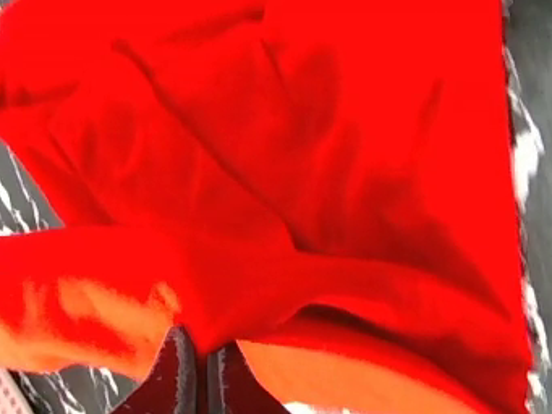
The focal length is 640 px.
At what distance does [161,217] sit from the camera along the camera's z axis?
0.939ft

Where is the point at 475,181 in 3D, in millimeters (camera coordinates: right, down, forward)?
(70, -8, 236)

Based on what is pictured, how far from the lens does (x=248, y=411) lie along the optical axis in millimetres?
90

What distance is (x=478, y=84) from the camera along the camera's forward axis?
0.730 feet

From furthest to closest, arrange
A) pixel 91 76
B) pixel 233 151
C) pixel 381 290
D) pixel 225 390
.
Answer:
pixel 91 76, pixel 233 151, pixel 381 290, pixel 225 390

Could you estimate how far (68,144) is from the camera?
11.93 inches

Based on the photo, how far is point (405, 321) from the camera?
0.246 m

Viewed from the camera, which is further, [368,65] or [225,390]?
[368,65]

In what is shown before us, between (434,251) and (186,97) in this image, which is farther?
(186,97)

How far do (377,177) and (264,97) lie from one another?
2.13 inches

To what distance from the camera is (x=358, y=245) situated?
0.843ft

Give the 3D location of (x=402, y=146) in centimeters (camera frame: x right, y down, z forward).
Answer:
(4.5, -2.2, 24.0)

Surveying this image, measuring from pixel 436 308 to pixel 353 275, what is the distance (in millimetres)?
35

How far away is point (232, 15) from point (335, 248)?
10.0cm

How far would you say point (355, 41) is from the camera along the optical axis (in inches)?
9.15

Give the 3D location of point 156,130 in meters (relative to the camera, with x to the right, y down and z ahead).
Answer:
(-0.053, -0.034, 0.279)

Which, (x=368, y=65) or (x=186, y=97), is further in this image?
(x=186, y=97)

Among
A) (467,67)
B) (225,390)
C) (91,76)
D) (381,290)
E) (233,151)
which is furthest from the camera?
(91,76)

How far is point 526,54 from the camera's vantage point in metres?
0.215

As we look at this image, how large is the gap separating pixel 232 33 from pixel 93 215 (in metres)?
0.119

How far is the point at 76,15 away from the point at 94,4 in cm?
1.2

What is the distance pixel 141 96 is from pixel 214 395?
0.661 ft

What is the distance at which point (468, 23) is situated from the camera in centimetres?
21.5
